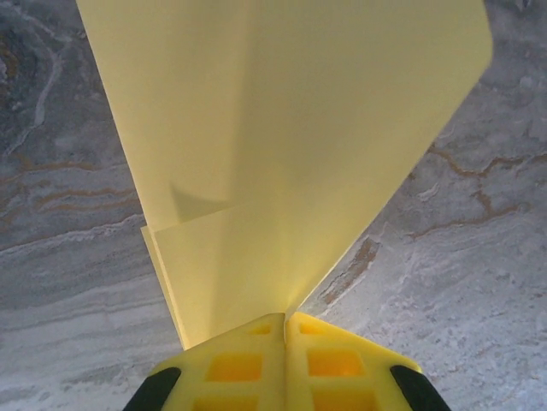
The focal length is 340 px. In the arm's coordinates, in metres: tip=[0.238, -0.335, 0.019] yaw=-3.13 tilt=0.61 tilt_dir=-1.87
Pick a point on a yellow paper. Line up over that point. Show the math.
Yellow paper: pixel (274, 120)
Going straight down, the gripper lands at: (280, 329)
Gap right in the picture: about -0.002 m
Gap up in the picture: about 0.060 m
Picture right, in the arm's axes = (cos(yaw), sin(yaw)) = (cos(-3.13), sin(-3.13)) = (-1.000, -0.012)
Picture up, in the arm's axes = (-sin(yaw), cos(yaw)) = (0.012, -1.000)
Move = gap right * picture right + gap up * picture up = -0.002 * (-1.000, -0.012) + 0.060 * (0.012, -1.000) = (0.003, -0.060) m
Target = tip + move = (0.238, -0.335) + (0.003, -0.060) = (0.241, -0.395) m
Distance to move = sqrt(0.003^2 + (-0.060)^2) = 0.060 m
Lined up to begin with (within 0.02 m)? 0.060 >= 0.02, so no
